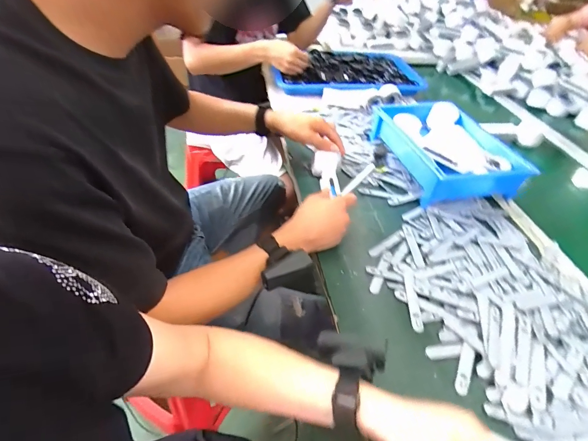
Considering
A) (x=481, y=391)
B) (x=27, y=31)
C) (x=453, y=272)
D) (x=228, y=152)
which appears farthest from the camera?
(x=228, y=152)

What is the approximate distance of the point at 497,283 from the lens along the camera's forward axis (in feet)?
1.677

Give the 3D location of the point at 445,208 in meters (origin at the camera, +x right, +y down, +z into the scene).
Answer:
(0.293, -0.024, 0.649)

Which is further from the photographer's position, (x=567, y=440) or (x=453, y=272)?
(x=453, y=272)

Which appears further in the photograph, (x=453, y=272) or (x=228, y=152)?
(x=228, y=152)

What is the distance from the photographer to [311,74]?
1128mm

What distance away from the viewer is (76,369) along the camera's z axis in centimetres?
19.3

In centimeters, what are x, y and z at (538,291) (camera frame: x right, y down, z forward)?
(37.2, 10.7, 50.9)

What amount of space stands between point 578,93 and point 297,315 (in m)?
1.171

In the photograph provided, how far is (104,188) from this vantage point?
0.339 meters

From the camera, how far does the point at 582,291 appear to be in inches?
20.74

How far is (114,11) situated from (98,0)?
0.018 meters

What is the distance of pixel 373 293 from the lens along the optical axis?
503 millimetres

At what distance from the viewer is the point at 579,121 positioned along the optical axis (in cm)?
105.7

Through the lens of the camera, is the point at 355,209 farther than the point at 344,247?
Yes

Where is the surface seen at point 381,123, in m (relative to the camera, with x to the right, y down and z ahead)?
(0.211, -0.234, 0.804)

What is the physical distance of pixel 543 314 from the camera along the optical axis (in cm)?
47.4

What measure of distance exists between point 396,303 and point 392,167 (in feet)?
1.231

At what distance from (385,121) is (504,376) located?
1.892 ft

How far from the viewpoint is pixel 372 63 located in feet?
3.883

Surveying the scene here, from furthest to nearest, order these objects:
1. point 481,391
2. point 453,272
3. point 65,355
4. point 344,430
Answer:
1. point 344,430
2. point 453,272
3. point 481,391
4. point 65,355

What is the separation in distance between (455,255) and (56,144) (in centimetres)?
55.9

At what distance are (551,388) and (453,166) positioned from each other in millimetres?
417
